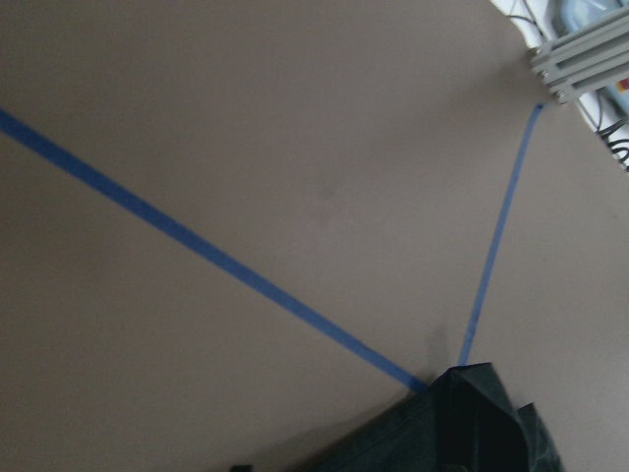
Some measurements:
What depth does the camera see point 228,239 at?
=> 28.7 cm
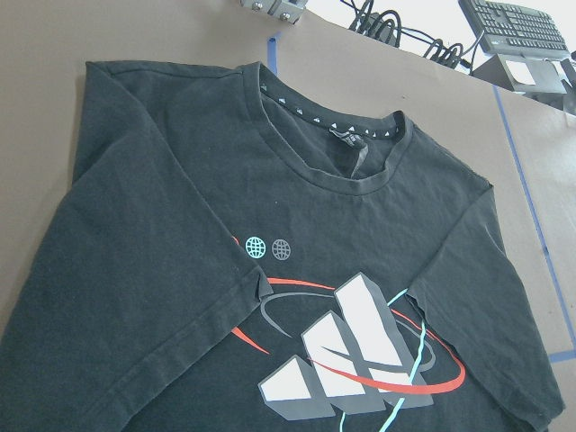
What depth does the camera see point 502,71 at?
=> 78.6 cm
